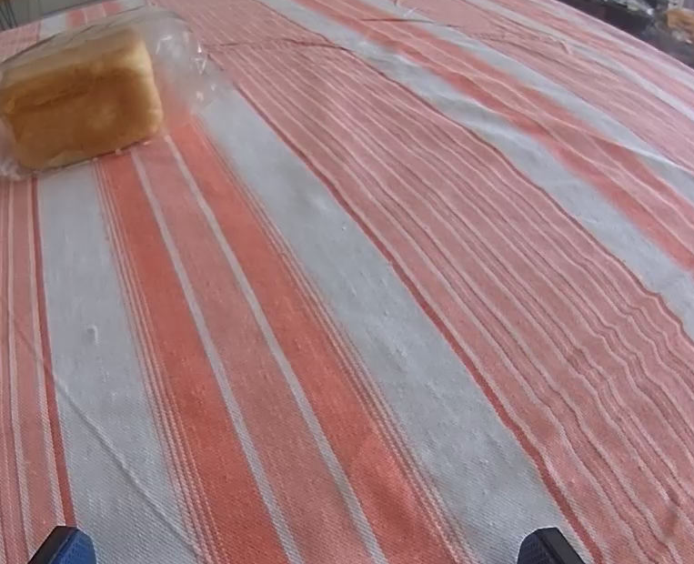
the surface at (499,217) depth estimate = 20.5 cm
d(the surface at (350,516), the surface at (316,305)) = 6.7 cm
sensor-to-surface at (350,516) distance = 11.6 cm
depth reading for the surface at (454,120) = 26.6 cm
3D distance between the surface at (499,217) and the surface at (454,120) = 8.3 cm
closer: the surface at (549,449) or the surface at (316,305) = The surface at (549,449)
depth at the surface at (364,458) = 12.7 cm
